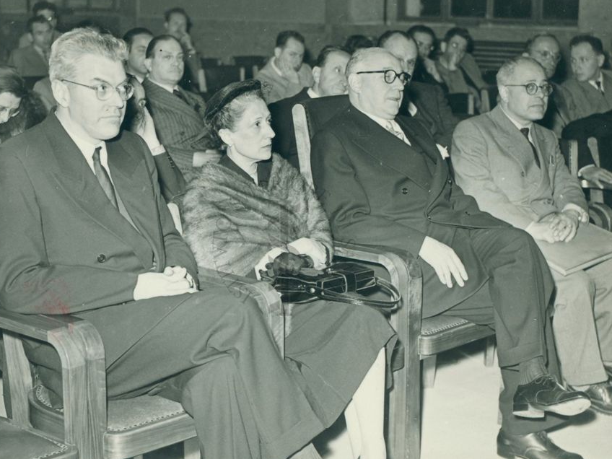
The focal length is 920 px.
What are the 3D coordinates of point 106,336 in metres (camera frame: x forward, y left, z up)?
(2.09, 0.46, -0.25)

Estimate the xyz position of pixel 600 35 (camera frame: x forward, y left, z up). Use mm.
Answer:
(9110, -2883, 1899)

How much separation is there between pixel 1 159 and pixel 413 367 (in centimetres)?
135

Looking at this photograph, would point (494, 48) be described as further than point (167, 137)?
Yes

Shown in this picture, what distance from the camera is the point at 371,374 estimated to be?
94.8 inches

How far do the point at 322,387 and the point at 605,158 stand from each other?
235 centimetres

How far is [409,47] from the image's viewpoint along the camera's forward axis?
5.03 meters

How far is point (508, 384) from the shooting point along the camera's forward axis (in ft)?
9.36

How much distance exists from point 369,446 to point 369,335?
0.30 metres

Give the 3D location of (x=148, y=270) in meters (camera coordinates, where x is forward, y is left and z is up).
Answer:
(2.33, 0.40, -0.10)

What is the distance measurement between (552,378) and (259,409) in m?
1.12

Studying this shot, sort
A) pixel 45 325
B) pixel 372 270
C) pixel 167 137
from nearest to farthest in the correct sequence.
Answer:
1. pixel 45 325
2. pixel 372 270
3. pixel 167 137

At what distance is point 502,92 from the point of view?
3.50m

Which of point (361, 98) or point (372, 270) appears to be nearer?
point (372, 270)

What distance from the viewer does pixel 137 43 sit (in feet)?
16.5

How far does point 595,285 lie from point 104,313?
1952mm

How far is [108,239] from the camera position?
2.24 m

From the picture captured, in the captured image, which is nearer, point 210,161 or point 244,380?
point 244,380

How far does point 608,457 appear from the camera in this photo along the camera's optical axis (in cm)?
288

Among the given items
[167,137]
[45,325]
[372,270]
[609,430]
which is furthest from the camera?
[167,137]

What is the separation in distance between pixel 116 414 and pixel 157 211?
57 cm

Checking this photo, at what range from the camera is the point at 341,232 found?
9.76ft

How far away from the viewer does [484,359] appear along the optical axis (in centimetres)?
375
